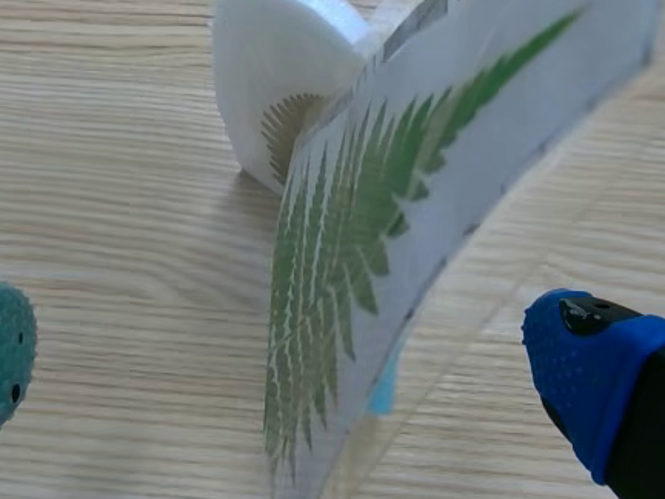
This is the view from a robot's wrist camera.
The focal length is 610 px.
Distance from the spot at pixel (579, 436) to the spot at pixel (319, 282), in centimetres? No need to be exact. 5 cm
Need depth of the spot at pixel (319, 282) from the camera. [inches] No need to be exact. 4 in
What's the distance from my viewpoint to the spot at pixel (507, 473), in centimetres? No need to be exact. 19 cm
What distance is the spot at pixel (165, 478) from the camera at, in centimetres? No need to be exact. 19 cm
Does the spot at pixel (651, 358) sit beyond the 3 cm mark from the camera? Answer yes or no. Yes
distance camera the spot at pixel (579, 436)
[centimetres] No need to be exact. 10 cm
